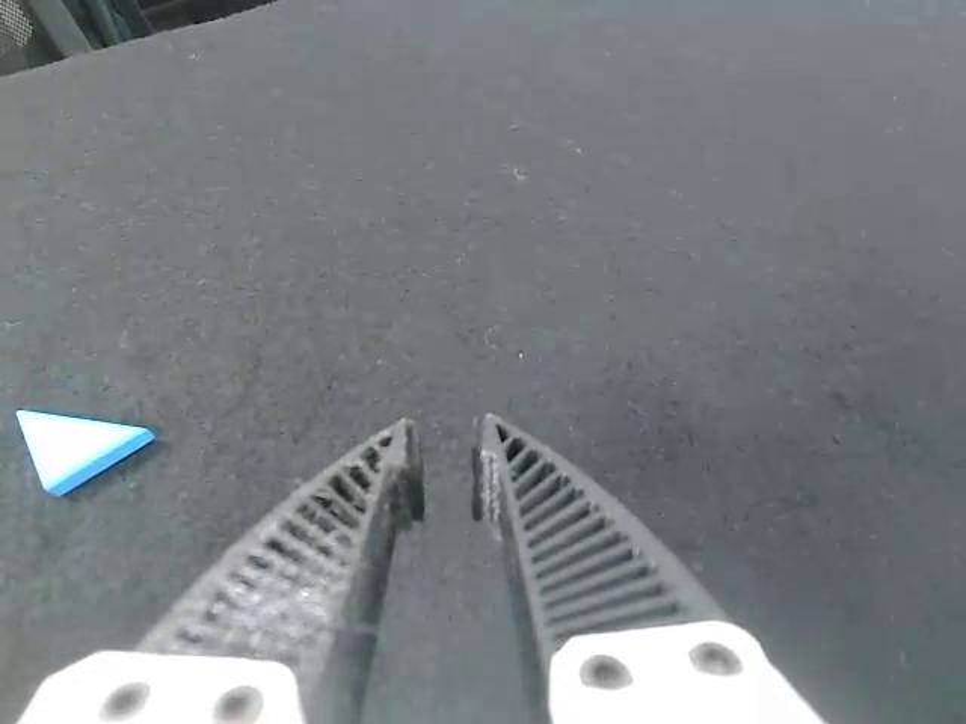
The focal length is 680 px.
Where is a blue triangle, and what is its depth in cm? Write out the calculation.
Location: (83, 447)
Endpoints: (77, 488), (87, 417)
Apparent size = √((87 - 77)² + (488 - 417)²) = 72 px
True size ≈ 2.3 cm
Depth = focal length · true size / apparent size = 680 · 2.3 / 72 = 21.7 cm
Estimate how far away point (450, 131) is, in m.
0.295
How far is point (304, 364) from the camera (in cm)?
23.9
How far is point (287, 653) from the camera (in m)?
0.080
